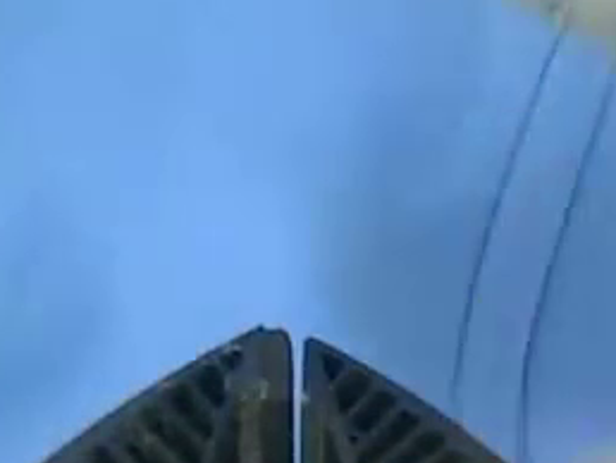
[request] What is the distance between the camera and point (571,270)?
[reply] 0.17m
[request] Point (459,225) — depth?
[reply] 0.17m
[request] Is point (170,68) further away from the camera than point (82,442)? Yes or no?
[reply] yes
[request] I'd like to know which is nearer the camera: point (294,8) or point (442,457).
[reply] point (442,457)
